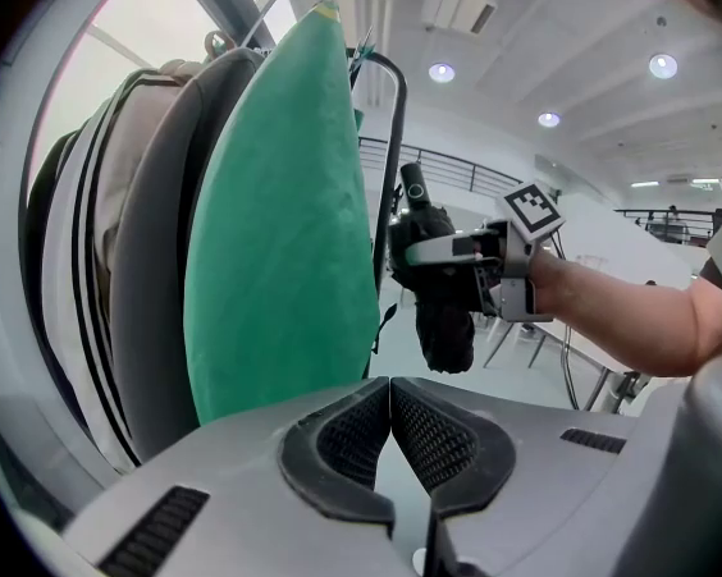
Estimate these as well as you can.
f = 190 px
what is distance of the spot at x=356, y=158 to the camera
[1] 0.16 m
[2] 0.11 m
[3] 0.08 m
2
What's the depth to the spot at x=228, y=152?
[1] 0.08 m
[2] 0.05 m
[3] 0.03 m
1
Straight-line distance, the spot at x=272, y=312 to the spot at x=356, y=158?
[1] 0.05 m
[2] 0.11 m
2
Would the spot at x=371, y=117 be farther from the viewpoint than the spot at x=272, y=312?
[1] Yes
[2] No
1
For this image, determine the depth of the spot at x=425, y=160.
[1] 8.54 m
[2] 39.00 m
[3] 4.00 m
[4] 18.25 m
3
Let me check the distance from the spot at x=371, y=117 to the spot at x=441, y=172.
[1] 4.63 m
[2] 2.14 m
2
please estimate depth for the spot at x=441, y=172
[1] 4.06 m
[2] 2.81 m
1
